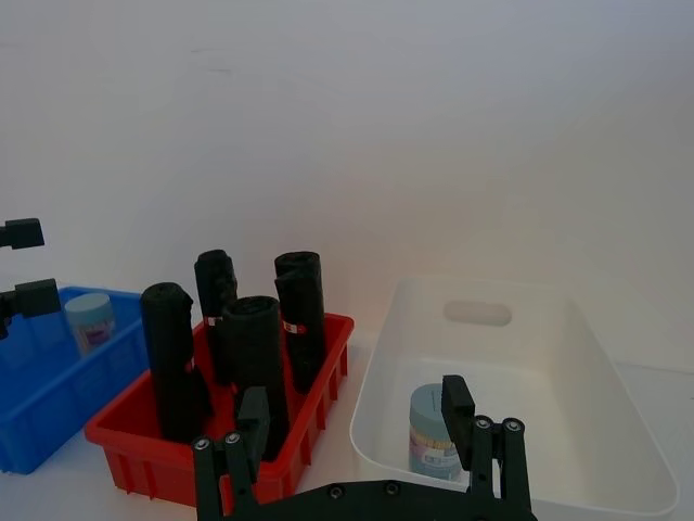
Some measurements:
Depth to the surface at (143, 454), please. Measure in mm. approximately 325 mm
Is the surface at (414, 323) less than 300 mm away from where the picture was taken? no
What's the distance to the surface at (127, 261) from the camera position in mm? approximately 704 mm
